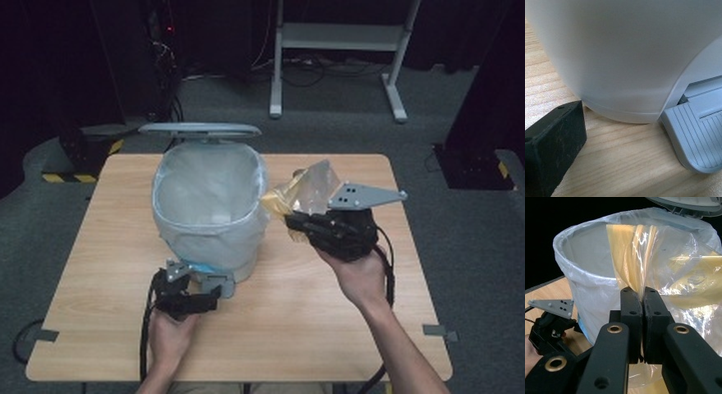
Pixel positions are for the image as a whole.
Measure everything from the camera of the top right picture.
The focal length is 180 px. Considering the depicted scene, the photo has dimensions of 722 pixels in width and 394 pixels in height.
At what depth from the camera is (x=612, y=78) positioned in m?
0.069

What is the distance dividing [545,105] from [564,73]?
0.039 metres

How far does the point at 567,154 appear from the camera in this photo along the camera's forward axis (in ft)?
0.250

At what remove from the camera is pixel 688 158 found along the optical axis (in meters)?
0.088

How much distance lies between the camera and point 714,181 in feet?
0.304

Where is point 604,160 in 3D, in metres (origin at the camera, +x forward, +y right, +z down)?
(0.100, -0.010, 0.034)

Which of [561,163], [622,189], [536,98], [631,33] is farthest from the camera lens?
[536,98]

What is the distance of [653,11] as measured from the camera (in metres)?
0.042

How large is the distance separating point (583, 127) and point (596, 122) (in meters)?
0.021

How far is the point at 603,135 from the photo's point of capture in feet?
0.349

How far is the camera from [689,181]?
9.3cm

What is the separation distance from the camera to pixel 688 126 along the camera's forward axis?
0.094m

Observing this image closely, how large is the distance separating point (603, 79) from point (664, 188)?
66 mm

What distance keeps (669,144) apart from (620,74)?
0.060 meters

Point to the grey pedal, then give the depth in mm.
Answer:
[713, 135], 92 mm

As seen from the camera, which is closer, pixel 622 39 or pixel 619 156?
pixel 622 39

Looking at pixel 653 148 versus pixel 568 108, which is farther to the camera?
pixel 653 148

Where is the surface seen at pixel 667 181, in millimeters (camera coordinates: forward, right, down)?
(94, 24, 45)
